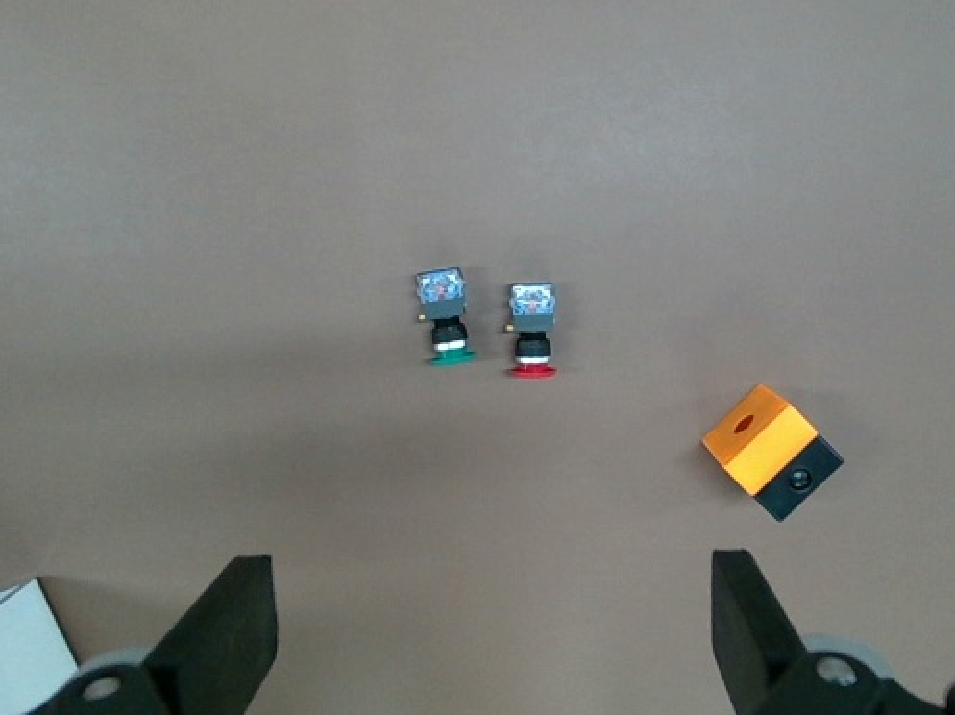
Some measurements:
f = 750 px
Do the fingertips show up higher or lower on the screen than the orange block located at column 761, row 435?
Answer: lower
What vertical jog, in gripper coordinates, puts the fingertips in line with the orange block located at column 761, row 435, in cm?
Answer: 9.5 down
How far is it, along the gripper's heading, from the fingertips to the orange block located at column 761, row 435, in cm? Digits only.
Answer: 39.6
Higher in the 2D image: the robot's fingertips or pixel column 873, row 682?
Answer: the robot's fingertips
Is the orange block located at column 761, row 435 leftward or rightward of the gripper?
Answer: right
